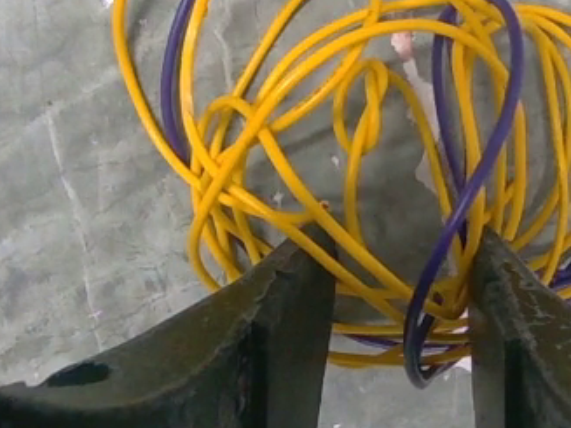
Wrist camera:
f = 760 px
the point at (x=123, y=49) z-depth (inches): 5.4
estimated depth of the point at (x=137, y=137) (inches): 5.7
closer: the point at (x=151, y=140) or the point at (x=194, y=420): point at (x=194, y=420)
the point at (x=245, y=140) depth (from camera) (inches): 5.5
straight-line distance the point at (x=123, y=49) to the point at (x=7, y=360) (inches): 2.6
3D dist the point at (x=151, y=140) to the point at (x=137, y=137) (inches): 0.1
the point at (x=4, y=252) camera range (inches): 6.0
